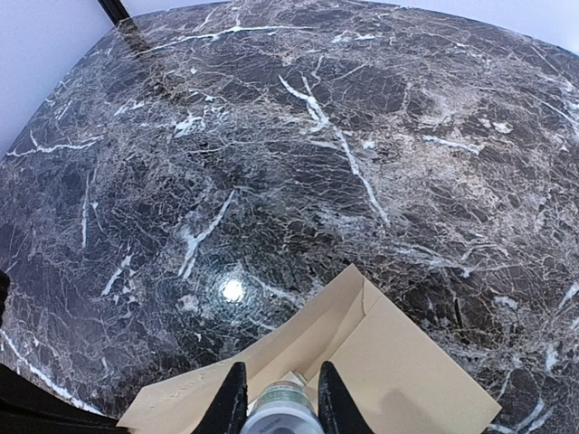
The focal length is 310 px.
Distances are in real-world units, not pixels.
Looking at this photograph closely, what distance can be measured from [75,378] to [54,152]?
280mm

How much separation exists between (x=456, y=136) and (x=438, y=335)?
0.137m

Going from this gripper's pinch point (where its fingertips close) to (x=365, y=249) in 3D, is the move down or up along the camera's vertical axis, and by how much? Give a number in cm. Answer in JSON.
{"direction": "up", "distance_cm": 3.4}

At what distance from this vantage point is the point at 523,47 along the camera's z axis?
218 mm

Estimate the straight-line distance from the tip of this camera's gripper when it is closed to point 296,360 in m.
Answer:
0.057

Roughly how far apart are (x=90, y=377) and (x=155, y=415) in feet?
0.219

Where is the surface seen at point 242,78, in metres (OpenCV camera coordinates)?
(-0.036, -0.133, 0.274)

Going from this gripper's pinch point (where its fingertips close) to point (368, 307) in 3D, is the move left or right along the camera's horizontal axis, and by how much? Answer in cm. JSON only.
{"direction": "right", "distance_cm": 4.6}

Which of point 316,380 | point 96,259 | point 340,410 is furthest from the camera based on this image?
point 96,259

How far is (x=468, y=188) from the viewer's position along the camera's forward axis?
17.4cm

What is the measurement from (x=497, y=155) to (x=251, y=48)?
258mm

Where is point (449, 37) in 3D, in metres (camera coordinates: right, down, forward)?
(0.168, -0.180, 0.242)

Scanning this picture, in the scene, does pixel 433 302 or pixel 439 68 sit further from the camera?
pixel 439 68

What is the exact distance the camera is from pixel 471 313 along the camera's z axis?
143mm

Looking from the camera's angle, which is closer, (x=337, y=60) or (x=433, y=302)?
(x=433, y=302)

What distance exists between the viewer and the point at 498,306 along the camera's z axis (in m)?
0.140

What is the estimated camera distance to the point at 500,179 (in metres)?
0.171

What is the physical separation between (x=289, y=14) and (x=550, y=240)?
0.350 meters

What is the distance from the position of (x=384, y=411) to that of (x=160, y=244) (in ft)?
0.586

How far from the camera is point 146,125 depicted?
0.280 m

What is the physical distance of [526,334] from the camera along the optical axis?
0.418ft

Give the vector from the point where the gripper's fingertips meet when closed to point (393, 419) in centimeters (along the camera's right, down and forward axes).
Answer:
(5.6, 4.8, 3.1)

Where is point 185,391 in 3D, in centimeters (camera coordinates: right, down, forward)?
(-5.6, 10.2, 15.6)

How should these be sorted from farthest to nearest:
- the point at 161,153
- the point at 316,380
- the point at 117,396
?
the point at 161,153, the point at 117,396, the point at 316,380

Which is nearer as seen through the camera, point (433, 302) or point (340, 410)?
point (340, 410)

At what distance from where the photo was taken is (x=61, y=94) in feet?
1.313

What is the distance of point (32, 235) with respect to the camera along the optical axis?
0.260m
